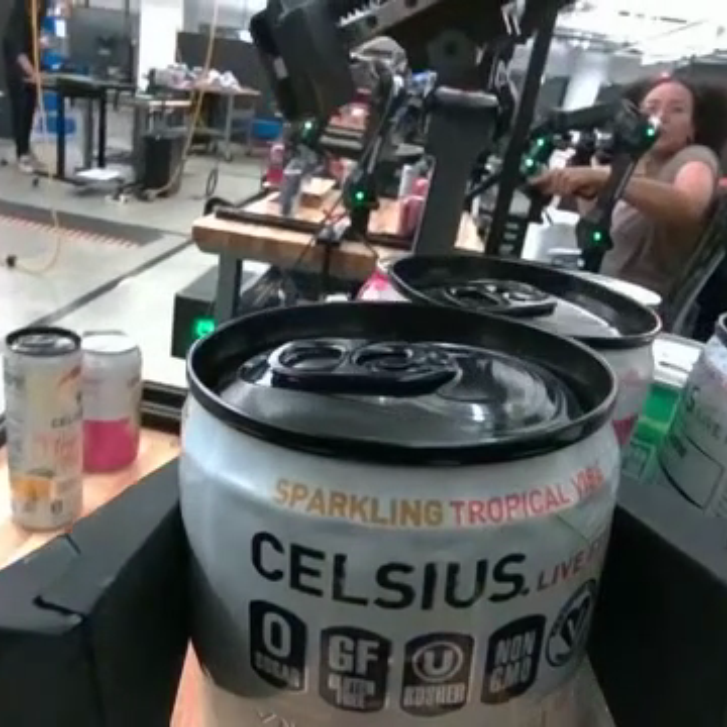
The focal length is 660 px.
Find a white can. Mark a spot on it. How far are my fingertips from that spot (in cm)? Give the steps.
Where the fingertips would meet: at (379, 483), depth ≈ 11.0 cm
White can: at (396, 513), depth ≈ 6.5 cm
Ahead = object depth − fingertip depth = 6.5 − 11.0 = -4.5 cm
Right of the fingertips ≈ -0.2 cm
Down from the fingertips ≈ -0.5 cm
Total distance = √(ahead² + right² + down²) = √((-4.5)² + (-0.2)² + (-0.5)²) = 4.5 cm
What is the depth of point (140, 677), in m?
0.075
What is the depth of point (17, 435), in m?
0.492
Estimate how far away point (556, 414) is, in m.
0.075
